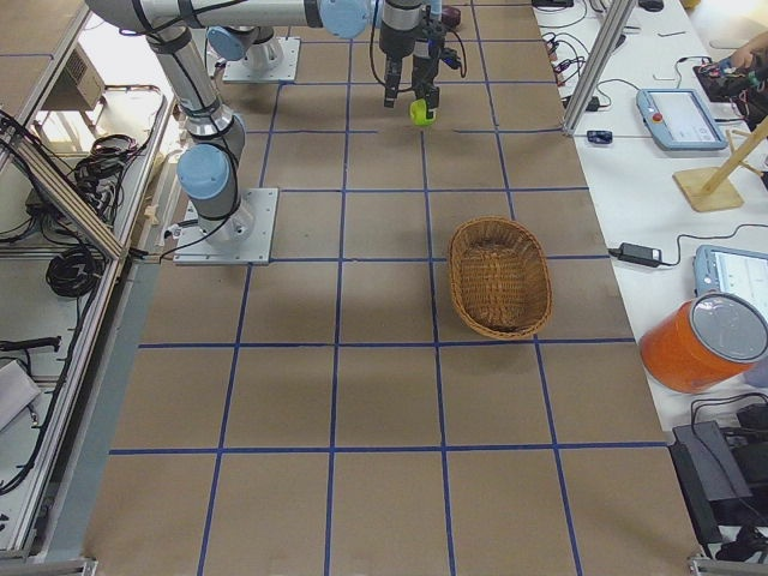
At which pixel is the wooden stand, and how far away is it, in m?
(712, 187), 1.362 m
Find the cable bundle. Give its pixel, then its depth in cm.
(75, 271), 198.8 cm
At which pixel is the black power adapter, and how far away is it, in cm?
(625, 251), 126.1 cm
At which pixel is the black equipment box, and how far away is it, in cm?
(723, 471), 90.2 cm
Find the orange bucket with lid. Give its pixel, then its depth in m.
(706, 341), 0.919 m
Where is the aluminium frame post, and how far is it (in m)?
(609, 39), 1.133 m
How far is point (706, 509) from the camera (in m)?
0.885
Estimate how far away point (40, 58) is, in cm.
156.5
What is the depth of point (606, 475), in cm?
91.5
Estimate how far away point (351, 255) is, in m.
1.190
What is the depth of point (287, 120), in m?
1.451
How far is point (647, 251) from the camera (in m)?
1.260
